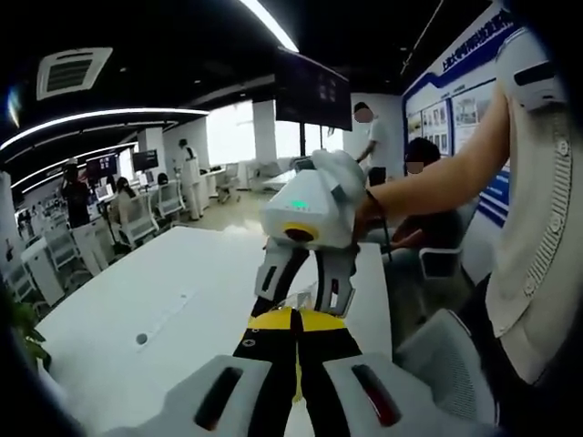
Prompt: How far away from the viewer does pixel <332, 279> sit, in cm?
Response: 17.3 cm

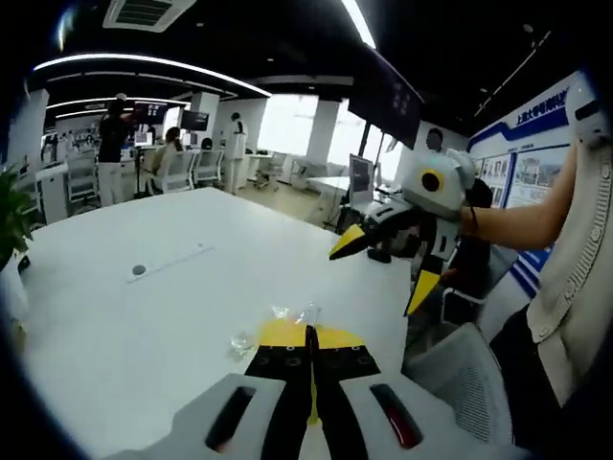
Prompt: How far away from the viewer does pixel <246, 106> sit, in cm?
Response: 538.2 cm

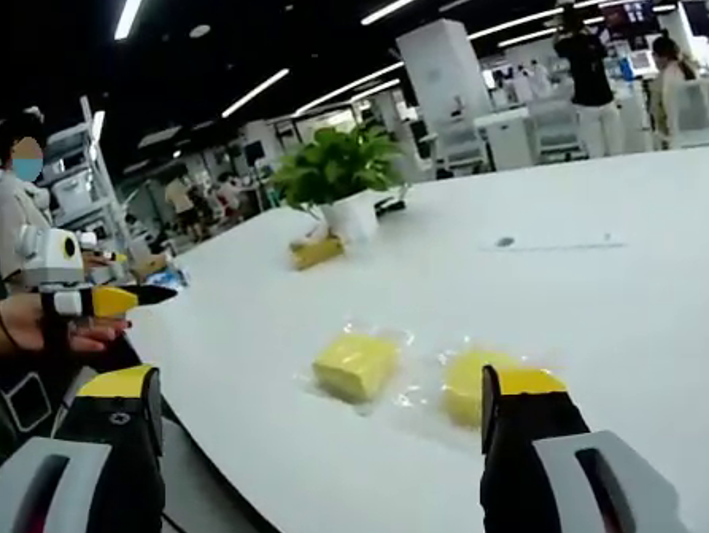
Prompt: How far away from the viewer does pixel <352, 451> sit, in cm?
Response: 31.3 cm

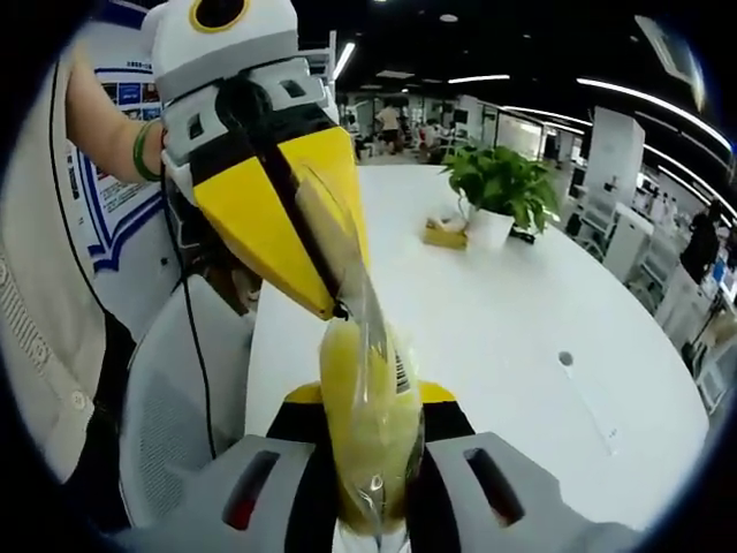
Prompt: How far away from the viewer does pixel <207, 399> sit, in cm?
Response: 27.1 cm

